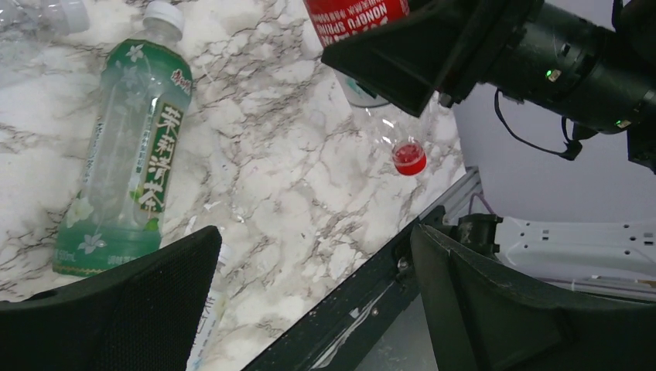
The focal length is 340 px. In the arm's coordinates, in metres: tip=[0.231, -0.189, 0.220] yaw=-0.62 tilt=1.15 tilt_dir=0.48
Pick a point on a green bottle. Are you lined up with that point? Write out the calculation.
Green bottle: pixel (110, 227)
Where the gripper would land if lowered vertically: (151, 223)
Error right in the picture ≈ -0.045 m
Error up in the picture ≈ 0.000 m
Picture right, in the arm's axes = (cos(yaw), sin(yaw)) = (cos(-0.62), sin(-0.62)) = (0.814, -0.581)
Picture up, in the arm's axes = (-sin(yaw), cos(yaw)) = (0.581, 0.814)
Move = error right · picture right + error up · picture up = -0.045 · (0.814, -0.581) + 0.000 · (0.581, 0.814) = (-0.037, 0.026) m
Target = tip + move = (0.231, -0.189) + (-0.037, 0.026) = (0.194, -0.163) m
Length of the move = √((-0.037)² + 0.026²) = 0.045 m
Lined up (within 0.02 m)? 0.045 ≥ 0.02, so no
